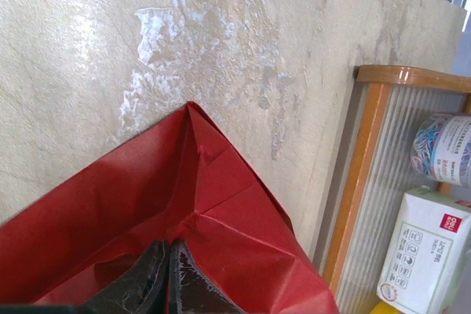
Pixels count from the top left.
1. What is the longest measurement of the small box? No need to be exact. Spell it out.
twelve centimetres
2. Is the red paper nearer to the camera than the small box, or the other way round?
the red paper
